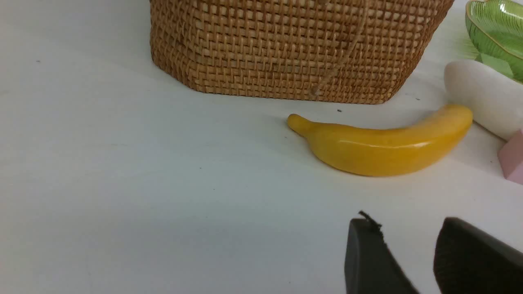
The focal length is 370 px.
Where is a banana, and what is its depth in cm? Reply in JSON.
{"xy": [369, 152], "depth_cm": 26.3}
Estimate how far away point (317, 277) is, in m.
0.223
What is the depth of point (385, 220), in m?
0.262
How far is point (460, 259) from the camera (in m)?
0.100
